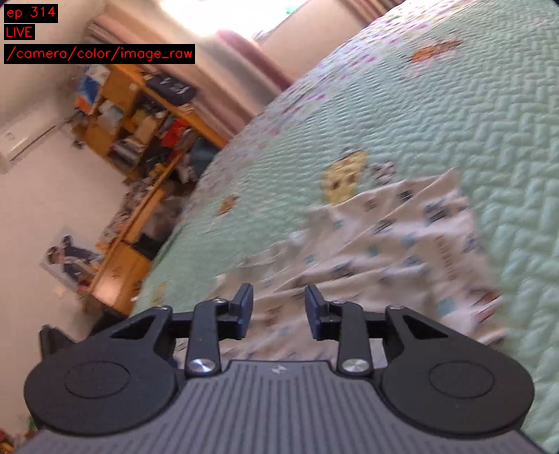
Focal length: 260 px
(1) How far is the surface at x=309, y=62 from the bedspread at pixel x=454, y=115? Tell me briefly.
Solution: Somewhere around 205.0 centimetres.
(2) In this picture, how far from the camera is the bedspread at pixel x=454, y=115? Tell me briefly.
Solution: Its depth is about 20.9 centimetres.
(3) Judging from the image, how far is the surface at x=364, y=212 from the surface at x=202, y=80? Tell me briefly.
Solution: Roughly 218.6 centimetres in a straight line.
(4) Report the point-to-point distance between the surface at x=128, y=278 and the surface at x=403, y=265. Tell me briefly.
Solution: Close to 160.5 centimetres.
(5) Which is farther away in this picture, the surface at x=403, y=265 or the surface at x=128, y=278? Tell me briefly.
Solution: That's the surface at x=128, y=278.
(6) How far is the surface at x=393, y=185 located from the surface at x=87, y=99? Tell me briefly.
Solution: Roughly 267.5 centimetres.
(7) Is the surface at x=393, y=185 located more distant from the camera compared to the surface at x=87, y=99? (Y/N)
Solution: N.
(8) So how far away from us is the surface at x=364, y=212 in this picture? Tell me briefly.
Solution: Its depth is about 23.1 centimetres.
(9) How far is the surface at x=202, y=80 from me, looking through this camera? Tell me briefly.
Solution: It's roughly 188.4 centimetres from the lens.
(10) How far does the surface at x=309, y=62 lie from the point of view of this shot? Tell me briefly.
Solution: 183.9 centimetres from the camera.
